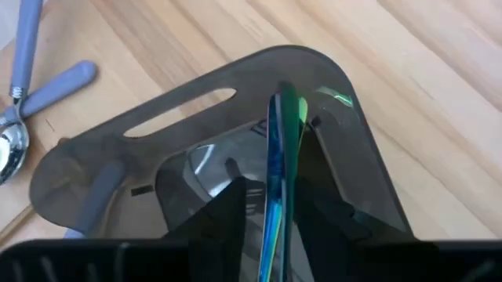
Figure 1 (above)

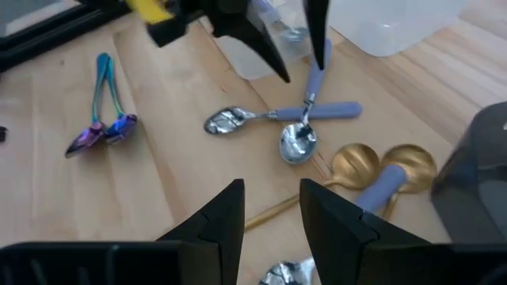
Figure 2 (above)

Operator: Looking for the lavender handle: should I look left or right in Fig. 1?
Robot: Left.
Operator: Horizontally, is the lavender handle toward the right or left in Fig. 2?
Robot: Right.
